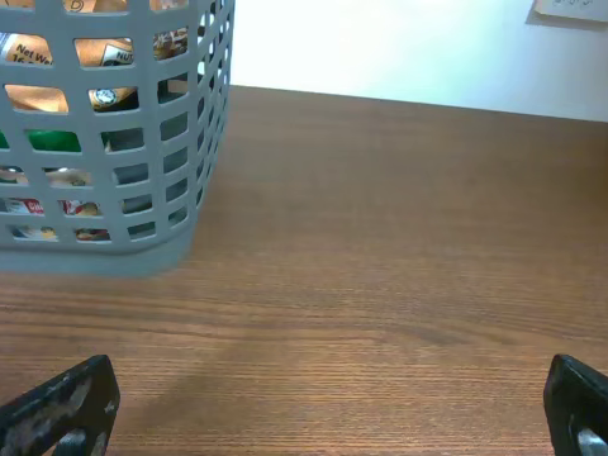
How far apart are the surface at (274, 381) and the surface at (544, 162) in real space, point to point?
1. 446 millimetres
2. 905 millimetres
1

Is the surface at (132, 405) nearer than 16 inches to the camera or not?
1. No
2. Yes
2

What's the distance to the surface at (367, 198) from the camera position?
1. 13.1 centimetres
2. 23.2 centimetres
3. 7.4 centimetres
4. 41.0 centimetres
4

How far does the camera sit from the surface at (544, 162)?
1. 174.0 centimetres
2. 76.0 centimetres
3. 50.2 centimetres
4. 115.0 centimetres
3

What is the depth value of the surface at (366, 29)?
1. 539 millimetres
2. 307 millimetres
1

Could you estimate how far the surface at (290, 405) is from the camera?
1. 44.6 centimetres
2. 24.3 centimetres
2

